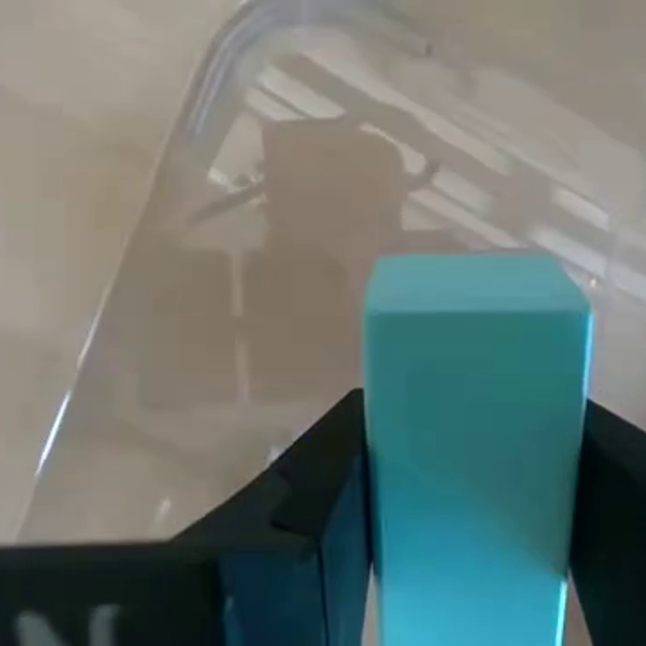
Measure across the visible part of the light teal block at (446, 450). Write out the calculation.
Real size: about 2.9 cm
Edges: (368, 450), (578, 450)
Size in the image = 578 - 368 = 210 px
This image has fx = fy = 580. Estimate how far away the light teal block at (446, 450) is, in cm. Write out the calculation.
Distance from the camera = focal length * real size / size in the image = 580 * 2.9 / 210 = 8.0 cm
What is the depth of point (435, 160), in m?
0.131
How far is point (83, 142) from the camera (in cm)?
12.2
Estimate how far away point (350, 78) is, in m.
0.125
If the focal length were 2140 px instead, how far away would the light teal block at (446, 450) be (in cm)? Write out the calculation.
Distance from the camera = focal length * real size / size in the image = 2140 * 2.9 / 210 = 29.6 cm
